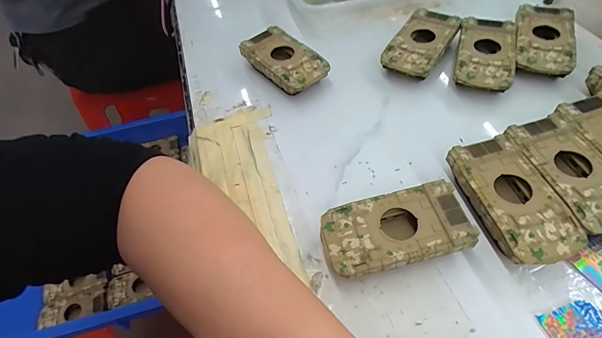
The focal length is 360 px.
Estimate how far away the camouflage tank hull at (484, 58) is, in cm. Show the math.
Opposite edges: (484, 19), (484, 89)
Physical size ≈ 6.9 cm
Size in the image = 89 - 19 = 70 px
Depth = focal length × physical size / size in the image = 360 × 6.9 / 70 = 35.5 cm
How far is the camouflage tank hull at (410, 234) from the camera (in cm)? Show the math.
Opposite edges: (323, 249), (465, 212)
Physical size ≈ 10.2 cm
Size in the image = √((465 - 323)² + (249 - 212)²) = 147 px
Depth = focal length × physical size / size in the image = 360 × 10.2 / 147 = 25.0 cm
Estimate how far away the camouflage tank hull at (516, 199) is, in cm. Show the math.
Opposite edges: (472, 143), (557, 262)
Physical size ≈ 10.4 cm
Size in the image = √((557 - 472)² + (262 - 143)²) = 146 px
Depth = focal length × physical size / size in the image = 360 × 10.4 / 146 = 25.6 cm
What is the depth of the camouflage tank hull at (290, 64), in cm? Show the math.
Opposite edges: (254, 36), (315, 83)
Physical size ≈ 8.0 cm
Size in the image = √((315 - 254)² + (83 - 36)²) = 77 px
Depth = focal length × physical size / size in the image = 360 × 8.0 / 77 = 37.4 cm
